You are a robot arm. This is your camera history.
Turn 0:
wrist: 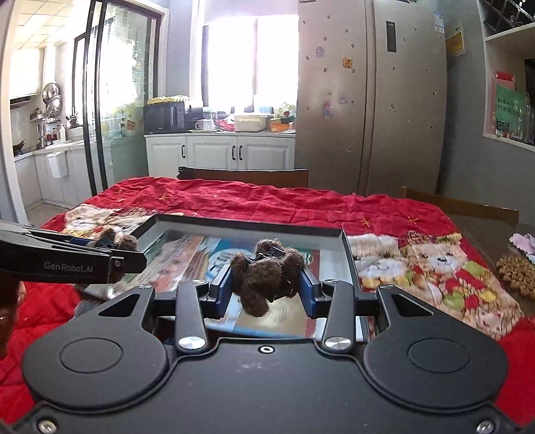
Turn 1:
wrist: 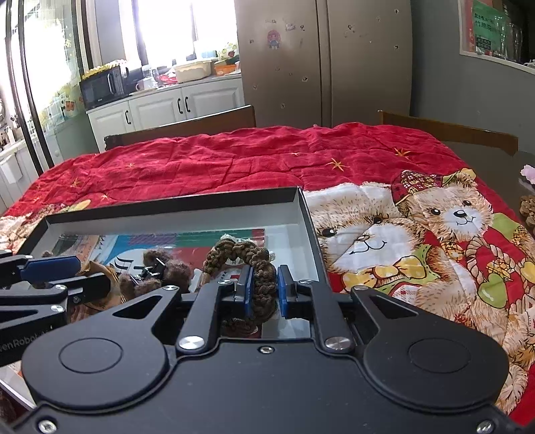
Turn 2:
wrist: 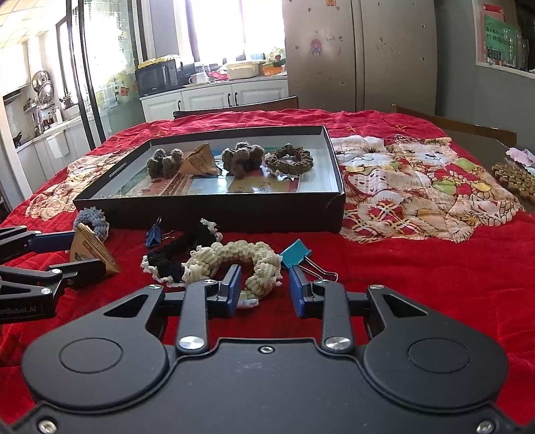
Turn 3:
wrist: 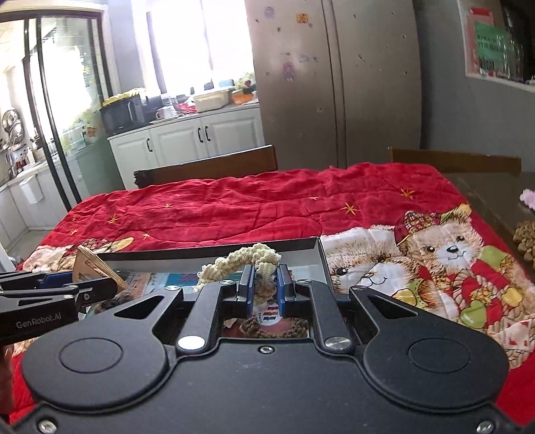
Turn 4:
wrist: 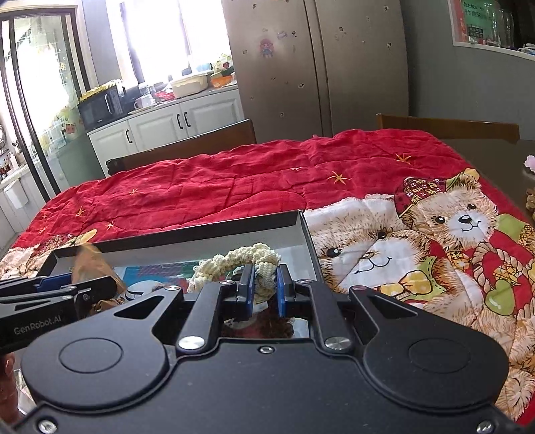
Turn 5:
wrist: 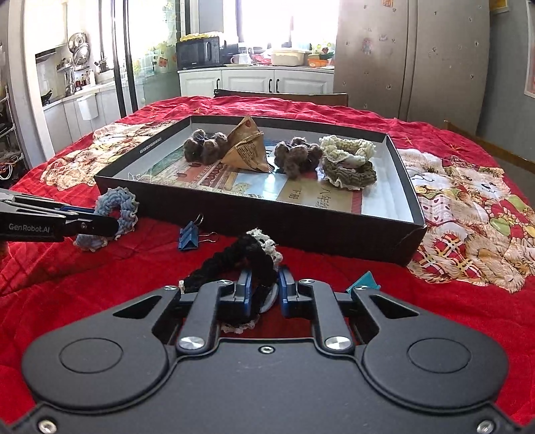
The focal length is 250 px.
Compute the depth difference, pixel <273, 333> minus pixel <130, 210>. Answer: around -3.1 in
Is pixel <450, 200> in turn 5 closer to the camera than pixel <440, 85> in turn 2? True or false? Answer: true
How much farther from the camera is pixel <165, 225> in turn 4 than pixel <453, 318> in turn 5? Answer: 7.0 in
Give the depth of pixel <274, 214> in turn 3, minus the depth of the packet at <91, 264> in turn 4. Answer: 9.1 in
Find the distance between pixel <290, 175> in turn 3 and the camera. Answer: around 20.1 in
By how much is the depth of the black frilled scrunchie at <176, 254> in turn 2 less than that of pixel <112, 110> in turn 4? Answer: 52.1 in
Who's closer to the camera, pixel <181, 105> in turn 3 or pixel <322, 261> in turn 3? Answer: pixel <322, 261> in turn 3
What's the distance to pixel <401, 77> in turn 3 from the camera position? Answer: around 41.0 in
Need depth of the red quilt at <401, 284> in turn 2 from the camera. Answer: around 6.4 in
